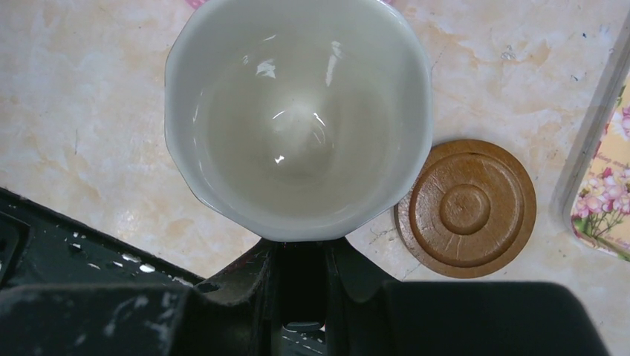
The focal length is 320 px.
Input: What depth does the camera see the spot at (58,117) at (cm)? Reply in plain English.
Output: Looks like 25.5 cm.
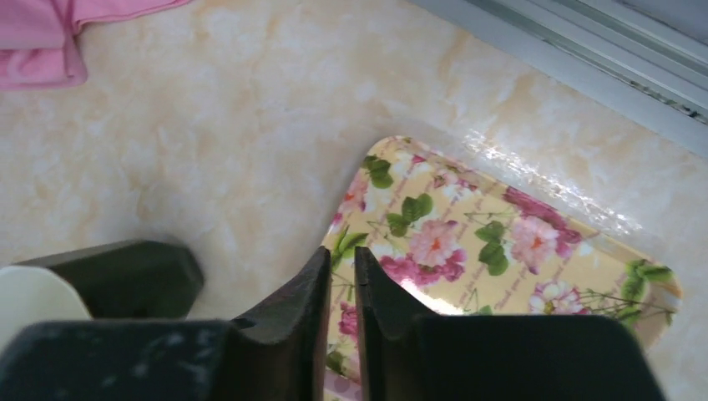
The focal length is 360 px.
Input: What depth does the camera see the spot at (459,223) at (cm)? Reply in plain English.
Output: Looks like 24.9 cm.
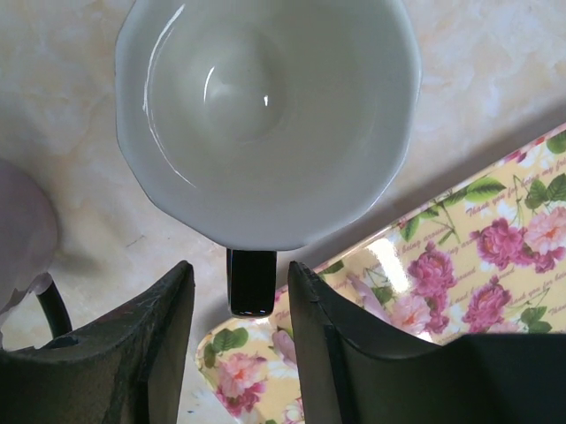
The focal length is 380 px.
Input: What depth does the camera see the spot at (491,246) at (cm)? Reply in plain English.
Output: Looks like 25.5 cm.
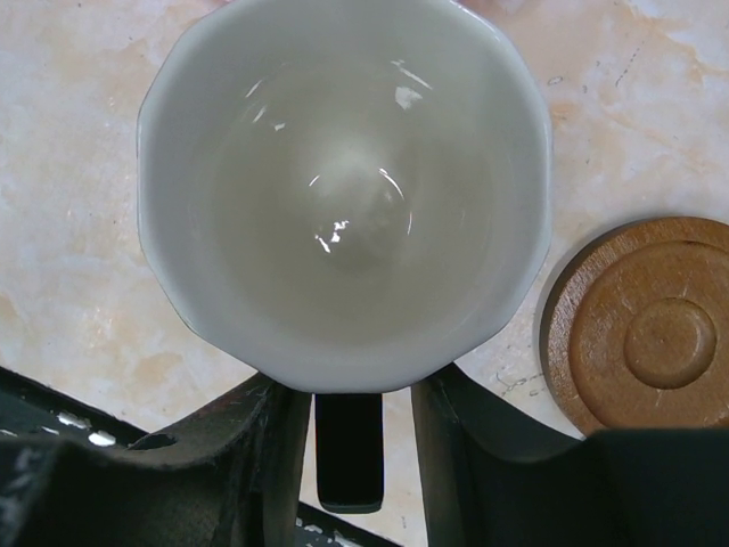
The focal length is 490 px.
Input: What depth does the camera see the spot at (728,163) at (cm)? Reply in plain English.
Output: Looks like 20.8 cm.
